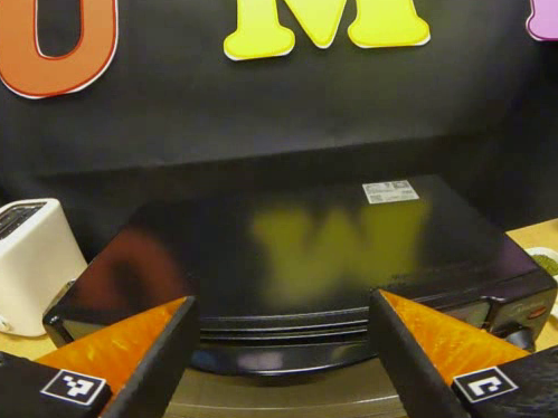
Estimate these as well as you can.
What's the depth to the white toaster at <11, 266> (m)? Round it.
It's about 0.33 m away.
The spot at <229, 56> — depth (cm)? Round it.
46 cm or so.
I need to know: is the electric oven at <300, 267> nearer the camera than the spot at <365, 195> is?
Yes.
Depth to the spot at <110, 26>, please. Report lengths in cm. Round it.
Approximately 44 cm.
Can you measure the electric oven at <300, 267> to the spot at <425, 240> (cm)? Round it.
About 9 cm, straight-line.
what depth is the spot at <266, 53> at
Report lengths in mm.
The spot at <266, 53> sits about 464 mm away.
